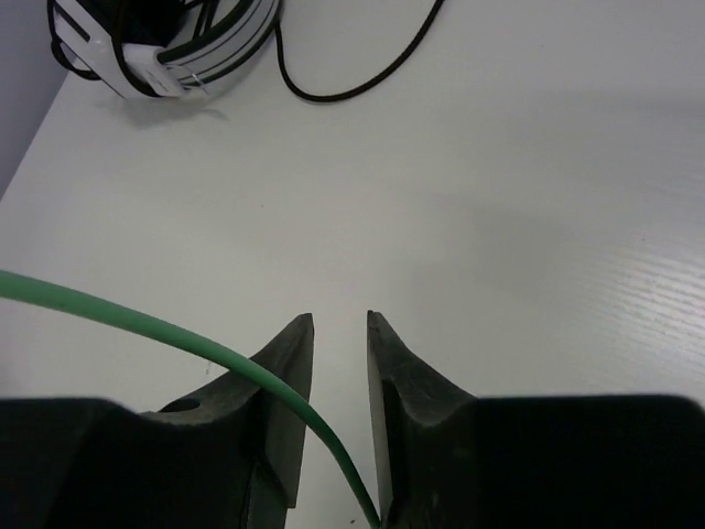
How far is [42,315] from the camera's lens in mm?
383

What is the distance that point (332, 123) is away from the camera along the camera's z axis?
0.280 meters

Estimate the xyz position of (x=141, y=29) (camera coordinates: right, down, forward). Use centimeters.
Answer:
(-16.1, -18.1, 32.6)

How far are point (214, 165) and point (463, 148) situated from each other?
191mm

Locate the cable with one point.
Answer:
[133,320]

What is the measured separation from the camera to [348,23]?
301mm

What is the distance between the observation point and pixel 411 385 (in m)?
0.085

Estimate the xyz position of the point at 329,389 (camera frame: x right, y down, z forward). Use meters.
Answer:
(-0.013, 0.062, 0.224)

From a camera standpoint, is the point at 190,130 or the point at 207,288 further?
the point at 190,130

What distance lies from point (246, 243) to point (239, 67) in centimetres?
16.0

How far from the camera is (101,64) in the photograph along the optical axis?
326mm

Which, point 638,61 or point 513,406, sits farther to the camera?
point 638,61

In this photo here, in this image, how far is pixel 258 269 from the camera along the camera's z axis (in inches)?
10.76

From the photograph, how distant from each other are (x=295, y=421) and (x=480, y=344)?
110 millimetres

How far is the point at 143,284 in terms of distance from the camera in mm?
325

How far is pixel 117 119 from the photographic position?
0.425 meters

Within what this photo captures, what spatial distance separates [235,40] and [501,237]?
24.3cm

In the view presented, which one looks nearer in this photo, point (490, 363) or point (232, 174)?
point (490, 363)
